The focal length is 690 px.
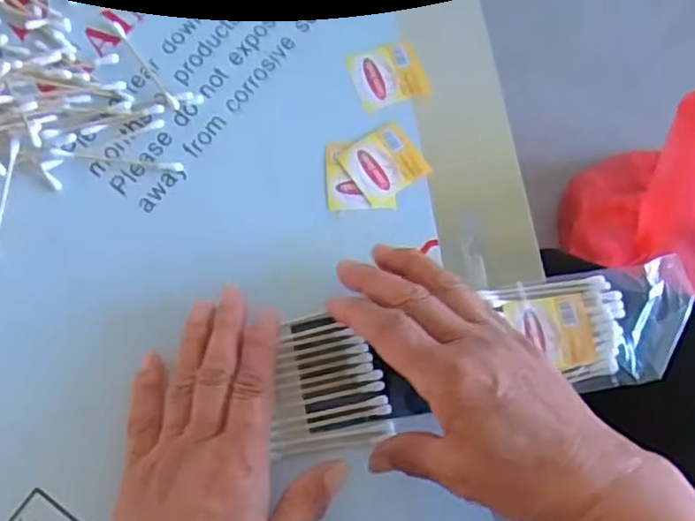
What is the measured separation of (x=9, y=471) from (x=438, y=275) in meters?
0.256

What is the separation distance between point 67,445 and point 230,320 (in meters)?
0.120

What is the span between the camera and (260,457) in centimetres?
32.0

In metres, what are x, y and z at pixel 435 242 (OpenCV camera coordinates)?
(0.051, -0.010, 0.399)

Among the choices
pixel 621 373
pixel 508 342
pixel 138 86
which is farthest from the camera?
pixel 138 86

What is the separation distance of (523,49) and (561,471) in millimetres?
865

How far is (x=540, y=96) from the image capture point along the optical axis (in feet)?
3.321

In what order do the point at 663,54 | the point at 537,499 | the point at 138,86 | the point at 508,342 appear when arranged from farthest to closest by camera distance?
the point at 663,54
the point at 138,86
the point at 508,342
the point at 537,499

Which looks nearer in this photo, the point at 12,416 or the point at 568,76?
the point at 12,416

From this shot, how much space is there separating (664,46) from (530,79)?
0.652ft

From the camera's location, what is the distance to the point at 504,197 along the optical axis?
16.07 inches

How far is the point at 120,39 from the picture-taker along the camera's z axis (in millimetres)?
421

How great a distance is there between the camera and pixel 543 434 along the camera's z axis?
0.291m

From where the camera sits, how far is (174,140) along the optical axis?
40.7 cm

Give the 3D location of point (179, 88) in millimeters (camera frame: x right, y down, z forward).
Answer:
(-101, -104, 414)

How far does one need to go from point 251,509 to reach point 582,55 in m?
0.902

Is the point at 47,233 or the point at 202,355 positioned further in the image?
the point at 47,233

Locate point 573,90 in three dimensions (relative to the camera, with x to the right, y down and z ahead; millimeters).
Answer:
(328, -247, 1001)

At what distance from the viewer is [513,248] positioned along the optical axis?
40.1 cm

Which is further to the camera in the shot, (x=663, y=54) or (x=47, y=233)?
(x=663, y=54)

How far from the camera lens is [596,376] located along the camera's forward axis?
1.218 feet

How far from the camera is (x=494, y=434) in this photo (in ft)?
0.968
